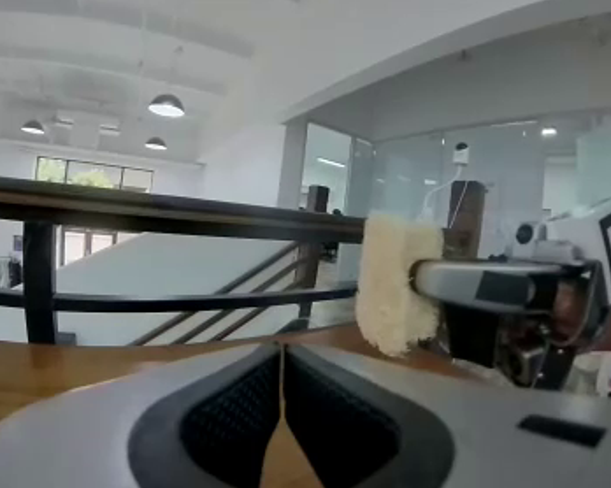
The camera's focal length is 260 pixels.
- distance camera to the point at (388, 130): 13.0 feet
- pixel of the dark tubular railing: (34, 202)
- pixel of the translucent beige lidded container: not in frame
